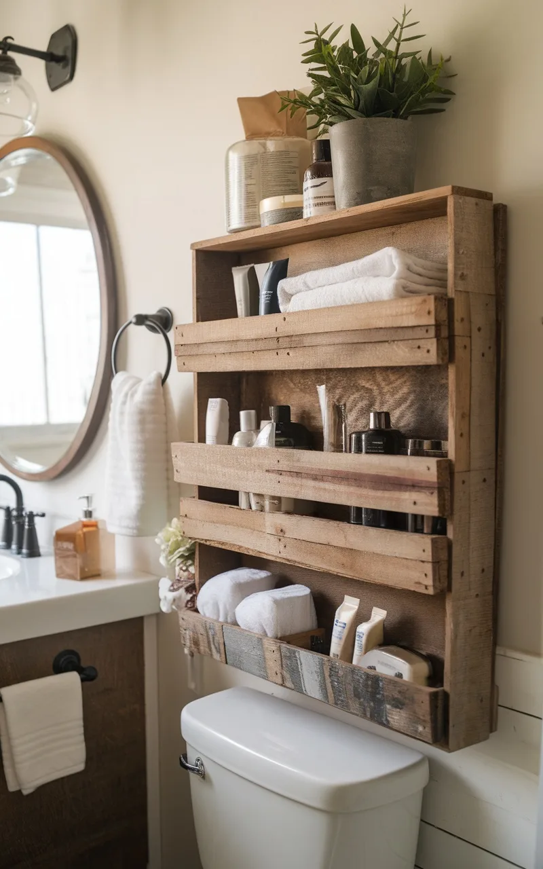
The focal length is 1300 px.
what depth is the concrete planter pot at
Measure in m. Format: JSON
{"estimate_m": 2.00}
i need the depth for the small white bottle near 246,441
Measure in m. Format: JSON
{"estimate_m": 2.28}
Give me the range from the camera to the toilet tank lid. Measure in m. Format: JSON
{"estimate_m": 2.12}
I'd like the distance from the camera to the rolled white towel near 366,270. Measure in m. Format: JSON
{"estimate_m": 2.00}
